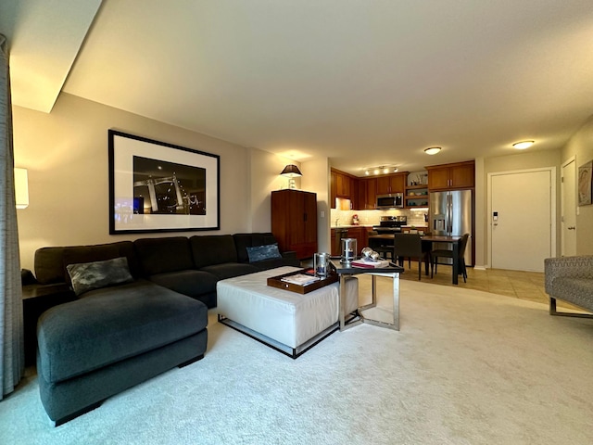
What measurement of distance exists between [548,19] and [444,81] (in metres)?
0.78

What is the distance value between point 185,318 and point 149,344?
252mm

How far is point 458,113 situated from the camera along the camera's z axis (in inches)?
124

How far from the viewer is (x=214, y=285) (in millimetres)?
2914

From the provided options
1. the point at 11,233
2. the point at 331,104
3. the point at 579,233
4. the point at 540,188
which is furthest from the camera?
the point at 540,188

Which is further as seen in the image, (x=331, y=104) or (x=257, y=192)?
(x=257, y=192)

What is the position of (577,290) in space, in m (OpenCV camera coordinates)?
(2.63, 0.64, 2.30)

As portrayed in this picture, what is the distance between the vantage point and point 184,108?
9.93 feet

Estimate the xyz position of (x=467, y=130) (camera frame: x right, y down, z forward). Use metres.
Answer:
(2.59, -1.39, 3.72)

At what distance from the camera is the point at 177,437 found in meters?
1.22

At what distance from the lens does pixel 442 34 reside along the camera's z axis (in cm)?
179

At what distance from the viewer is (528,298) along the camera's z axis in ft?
10.9

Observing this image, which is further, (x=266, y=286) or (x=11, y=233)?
(x=266, y=286)

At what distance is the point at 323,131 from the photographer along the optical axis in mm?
3756

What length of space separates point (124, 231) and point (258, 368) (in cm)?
250

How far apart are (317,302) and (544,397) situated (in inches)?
58.8

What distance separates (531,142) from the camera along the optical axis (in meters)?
4.30

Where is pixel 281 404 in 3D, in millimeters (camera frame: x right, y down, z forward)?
(-89, 1055, 1428)

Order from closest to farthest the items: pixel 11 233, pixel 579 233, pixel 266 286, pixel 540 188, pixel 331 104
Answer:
pixel 11 233 → pixel 266 286 → pixel 331 104 → pixel 579 233 → pixel 540 188

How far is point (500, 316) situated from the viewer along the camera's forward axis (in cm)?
271

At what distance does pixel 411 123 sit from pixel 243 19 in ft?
8.81

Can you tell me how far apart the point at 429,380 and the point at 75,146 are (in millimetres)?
3992

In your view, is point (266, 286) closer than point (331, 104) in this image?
Yes
